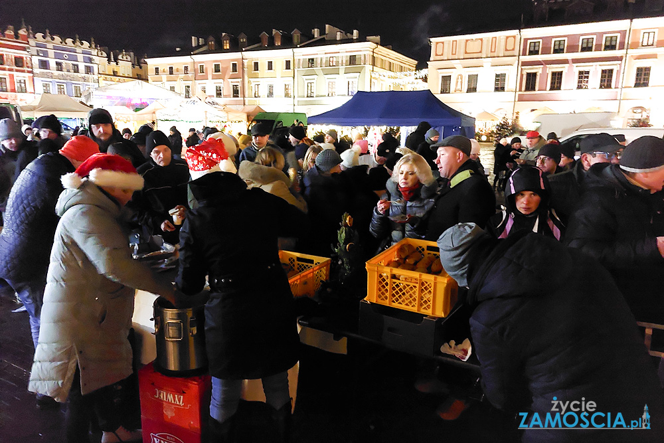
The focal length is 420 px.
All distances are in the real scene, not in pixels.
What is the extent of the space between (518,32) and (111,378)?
118 ft

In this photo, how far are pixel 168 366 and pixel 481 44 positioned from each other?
35562 millimetres

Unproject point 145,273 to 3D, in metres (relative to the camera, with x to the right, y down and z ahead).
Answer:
(-1.04, 0.29, 2.33)

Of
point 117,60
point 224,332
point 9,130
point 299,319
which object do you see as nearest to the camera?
point 224,332

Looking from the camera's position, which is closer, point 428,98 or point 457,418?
point 457,418

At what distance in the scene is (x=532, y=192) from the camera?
9.36 ft

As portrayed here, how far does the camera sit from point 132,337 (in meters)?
2.85

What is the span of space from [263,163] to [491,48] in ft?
111

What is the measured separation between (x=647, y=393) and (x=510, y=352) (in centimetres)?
51

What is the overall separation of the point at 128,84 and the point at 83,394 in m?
10.7

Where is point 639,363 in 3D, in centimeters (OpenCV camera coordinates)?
(116, 54, 158)

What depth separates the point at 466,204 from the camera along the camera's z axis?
301 cm

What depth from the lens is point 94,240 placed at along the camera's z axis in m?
2.21

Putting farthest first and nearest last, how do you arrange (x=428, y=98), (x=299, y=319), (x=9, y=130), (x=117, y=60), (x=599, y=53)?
(x=117, y=60), (x=599, y=53), (x=428, y=98), (x=9, y=130), (x=299, y=319)

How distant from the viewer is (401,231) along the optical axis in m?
3.40

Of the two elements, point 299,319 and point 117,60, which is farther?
point 117,60

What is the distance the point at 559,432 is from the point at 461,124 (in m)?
8.34

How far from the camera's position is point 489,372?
1716 mm

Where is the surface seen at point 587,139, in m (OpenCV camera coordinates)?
(2.61, -0.83, 4.27)

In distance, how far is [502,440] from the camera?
2818 millimetres

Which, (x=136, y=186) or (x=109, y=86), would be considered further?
(x=109, y=86)

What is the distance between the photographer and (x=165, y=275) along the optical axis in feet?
8.56

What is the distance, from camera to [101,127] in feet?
17.0
